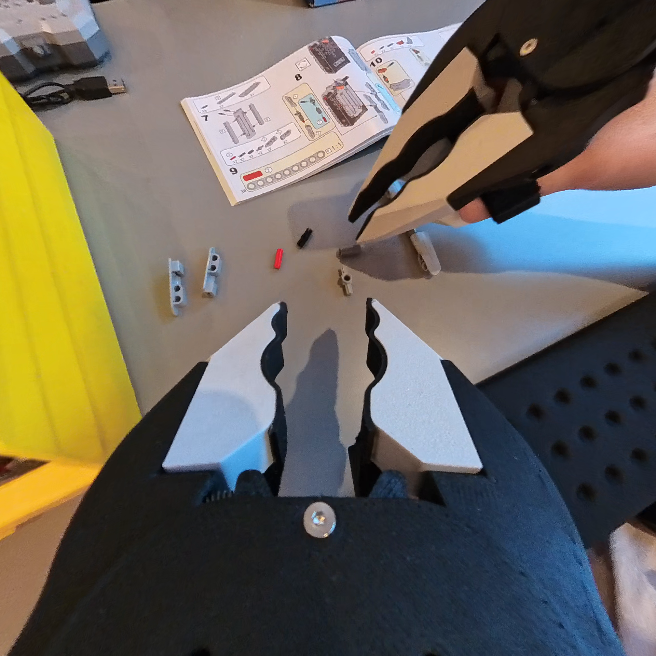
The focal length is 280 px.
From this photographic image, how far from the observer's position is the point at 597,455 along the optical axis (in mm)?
162

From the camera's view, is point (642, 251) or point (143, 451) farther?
point (642, 251)

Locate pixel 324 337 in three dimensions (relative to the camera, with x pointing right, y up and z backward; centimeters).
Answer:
(-0.3, -0.7, -19.6)

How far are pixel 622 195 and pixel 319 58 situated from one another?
30.3cm

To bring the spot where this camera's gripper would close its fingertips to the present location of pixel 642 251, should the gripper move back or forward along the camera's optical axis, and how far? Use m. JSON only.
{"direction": "forward", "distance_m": 0.080}

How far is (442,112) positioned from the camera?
147 millimetres

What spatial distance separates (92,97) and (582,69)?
1.161 ft

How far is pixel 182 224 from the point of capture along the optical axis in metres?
0.216

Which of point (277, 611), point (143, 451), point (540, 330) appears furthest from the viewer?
point (540, 330)

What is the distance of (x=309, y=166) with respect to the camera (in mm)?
233

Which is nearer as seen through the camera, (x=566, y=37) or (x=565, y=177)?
(x=566, y=37)

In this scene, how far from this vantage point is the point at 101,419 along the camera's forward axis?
13.0 cm

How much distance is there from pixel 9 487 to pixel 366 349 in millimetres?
188

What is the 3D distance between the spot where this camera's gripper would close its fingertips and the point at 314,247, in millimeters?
82

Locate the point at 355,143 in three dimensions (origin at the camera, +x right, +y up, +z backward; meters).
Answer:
(0.023, 0.155, -0.231)

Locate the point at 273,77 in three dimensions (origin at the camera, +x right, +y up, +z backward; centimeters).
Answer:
(-5.1, 23.5, -25.7)

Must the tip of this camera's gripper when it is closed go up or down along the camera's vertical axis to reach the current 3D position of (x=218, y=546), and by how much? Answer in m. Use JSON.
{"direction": "down", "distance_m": 0.052}

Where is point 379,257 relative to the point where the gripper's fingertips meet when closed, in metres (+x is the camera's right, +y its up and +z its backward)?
(0.042, 0.042, -0.065)

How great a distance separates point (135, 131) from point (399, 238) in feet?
0.810

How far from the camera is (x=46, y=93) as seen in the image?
244 millimetres

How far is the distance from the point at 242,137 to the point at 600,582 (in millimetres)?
401

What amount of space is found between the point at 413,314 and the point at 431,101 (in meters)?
0.127

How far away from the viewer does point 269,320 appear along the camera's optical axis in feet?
0.377

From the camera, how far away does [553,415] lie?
16.8 centimetres

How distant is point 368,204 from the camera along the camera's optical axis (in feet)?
0.621

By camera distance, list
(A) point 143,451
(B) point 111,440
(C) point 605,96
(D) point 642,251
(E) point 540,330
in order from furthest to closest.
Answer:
(D) point 642,251, (E) point 540,330, (B) point 111,440, (C) point 605,96, (A) point 143,451
